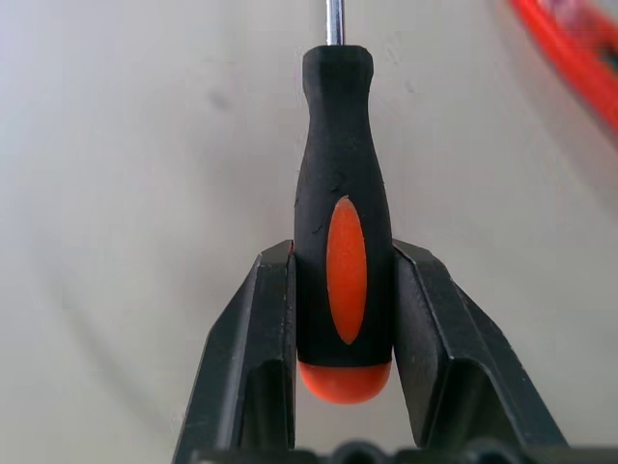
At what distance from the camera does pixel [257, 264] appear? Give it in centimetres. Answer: 7.7 centimetres
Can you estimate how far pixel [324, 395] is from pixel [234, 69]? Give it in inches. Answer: 4.4 inches
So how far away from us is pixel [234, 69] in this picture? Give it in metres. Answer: 0.134 metres
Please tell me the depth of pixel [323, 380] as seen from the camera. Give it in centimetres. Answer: 8.0 centimetres
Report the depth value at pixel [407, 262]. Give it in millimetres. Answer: 76 millimetres
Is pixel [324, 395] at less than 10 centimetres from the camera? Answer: Yep
